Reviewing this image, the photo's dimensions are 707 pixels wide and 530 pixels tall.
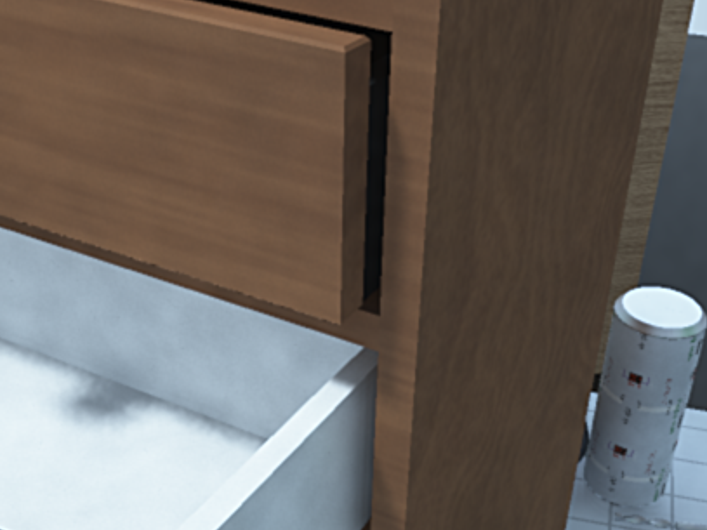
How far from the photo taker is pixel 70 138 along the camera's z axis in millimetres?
285

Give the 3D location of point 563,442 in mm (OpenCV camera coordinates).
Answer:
(106, 89, 493)

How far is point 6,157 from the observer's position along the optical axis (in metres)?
0.302

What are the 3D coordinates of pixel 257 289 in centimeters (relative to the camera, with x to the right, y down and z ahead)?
(-2.6, 0.7, 27.4)

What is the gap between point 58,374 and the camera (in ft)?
1.289

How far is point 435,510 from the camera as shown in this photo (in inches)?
12.81

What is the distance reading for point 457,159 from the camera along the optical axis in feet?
0.852

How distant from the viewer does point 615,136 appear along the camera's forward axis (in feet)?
1.356

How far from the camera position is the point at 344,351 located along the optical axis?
12.74 inches

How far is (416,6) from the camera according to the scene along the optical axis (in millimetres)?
228

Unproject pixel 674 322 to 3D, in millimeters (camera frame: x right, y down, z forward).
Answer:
(180, 32, 548)

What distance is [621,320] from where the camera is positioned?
1.830ft
